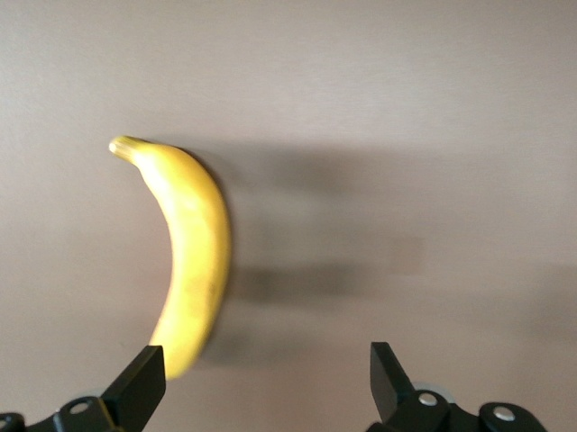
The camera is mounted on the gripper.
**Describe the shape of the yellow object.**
Long and curved

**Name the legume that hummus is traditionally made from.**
Chickpeas

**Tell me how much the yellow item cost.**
Can't tell from the photo

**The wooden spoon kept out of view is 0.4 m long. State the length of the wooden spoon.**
The wooden spoon is 0.4 m long.

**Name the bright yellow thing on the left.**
A banana

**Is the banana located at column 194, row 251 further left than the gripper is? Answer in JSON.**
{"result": true}

